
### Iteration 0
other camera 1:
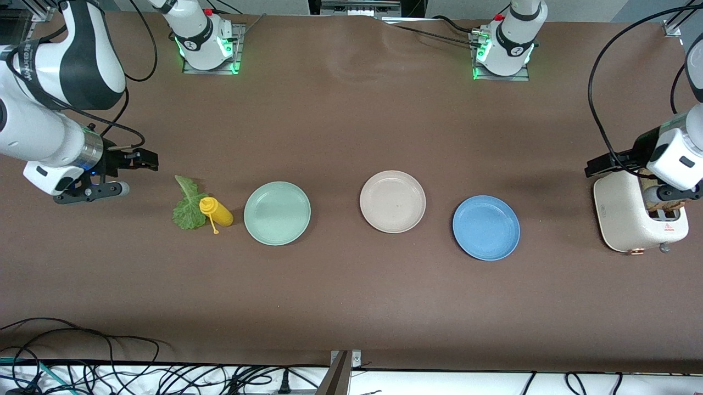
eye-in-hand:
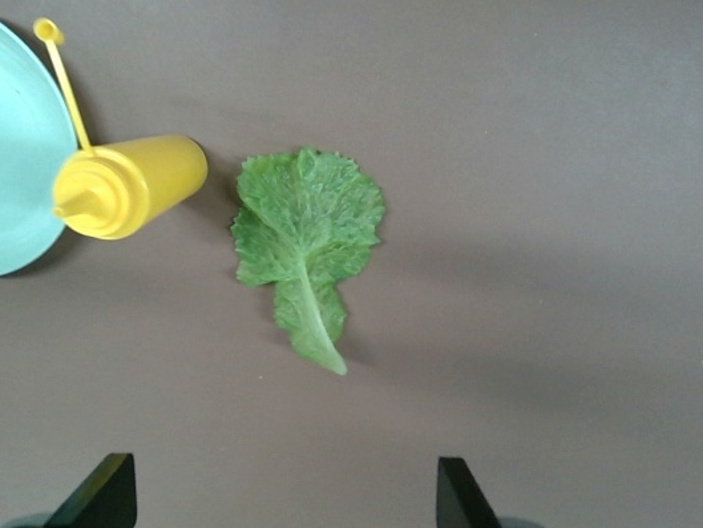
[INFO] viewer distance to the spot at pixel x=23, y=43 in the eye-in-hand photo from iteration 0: 33 centimeters

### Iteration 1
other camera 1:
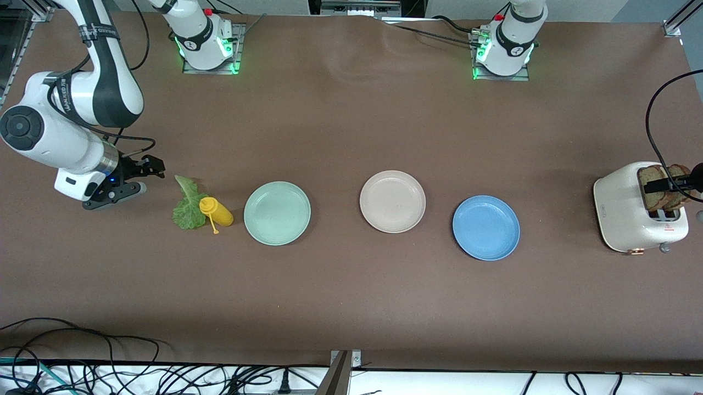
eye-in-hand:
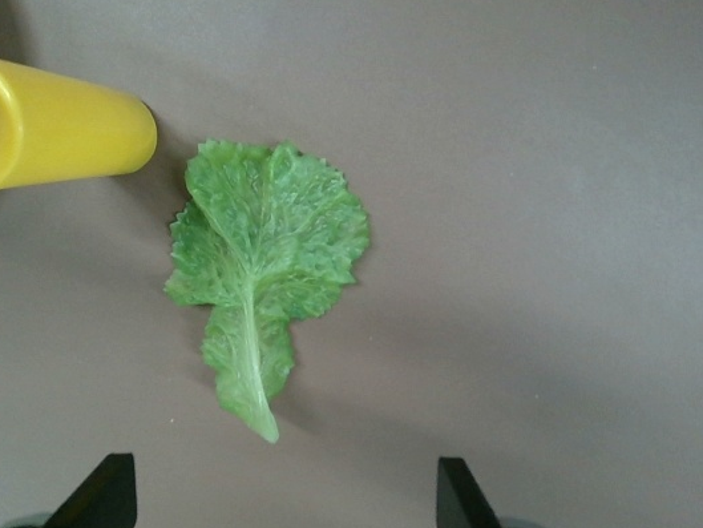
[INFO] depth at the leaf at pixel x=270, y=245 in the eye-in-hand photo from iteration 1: 30 centimeters
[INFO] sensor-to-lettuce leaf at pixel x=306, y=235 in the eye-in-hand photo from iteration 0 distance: 39 centimeters
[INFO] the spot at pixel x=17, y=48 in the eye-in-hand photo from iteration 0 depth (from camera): 34 centimeters
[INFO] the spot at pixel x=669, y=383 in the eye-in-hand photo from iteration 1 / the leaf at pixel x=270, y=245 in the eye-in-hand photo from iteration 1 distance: 27 centimeters
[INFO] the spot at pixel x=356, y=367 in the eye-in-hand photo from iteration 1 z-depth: 34 centimeters
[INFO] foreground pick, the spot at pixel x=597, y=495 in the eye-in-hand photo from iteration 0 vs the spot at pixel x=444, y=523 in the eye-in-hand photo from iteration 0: the spot at pixel x=444, y=523 in the eye-in-hand photo from iteration 0
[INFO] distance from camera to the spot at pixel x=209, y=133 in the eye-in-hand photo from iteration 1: 30 centimeters
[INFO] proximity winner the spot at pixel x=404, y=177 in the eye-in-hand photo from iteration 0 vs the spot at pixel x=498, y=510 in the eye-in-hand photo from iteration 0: the spot at pixel x=404, y=177 in the eye-in-hand photo from iteration 0
